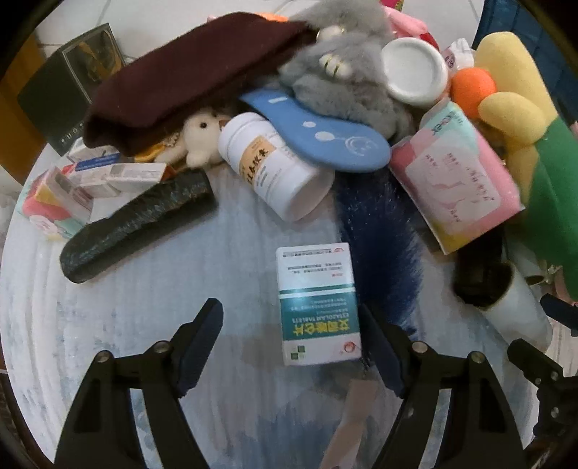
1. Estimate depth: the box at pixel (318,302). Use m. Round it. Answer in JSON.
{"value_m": 0.10}
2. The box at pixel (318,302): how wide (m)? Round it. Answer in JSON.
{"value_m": 0.04}
